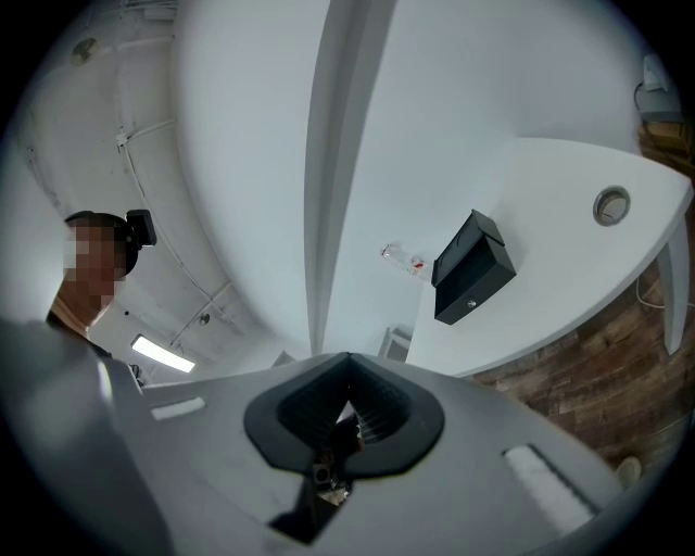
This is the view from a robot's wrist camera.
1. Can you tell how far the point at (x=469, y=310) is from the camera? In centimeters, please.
~35.2 centimeters.
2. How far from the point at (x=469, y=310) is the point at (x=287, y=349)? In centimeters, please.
~348.3 centimeters.
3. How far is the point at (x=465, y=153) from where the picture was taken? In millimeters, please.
~434 millimeters.
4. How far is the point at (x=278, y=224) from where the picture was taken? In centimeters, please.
~87.8 centimeters.
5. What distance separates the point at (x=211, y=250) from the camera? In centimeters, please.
~181.9 centimeters.
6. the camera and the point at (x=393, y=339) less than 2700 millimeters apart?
Yep.
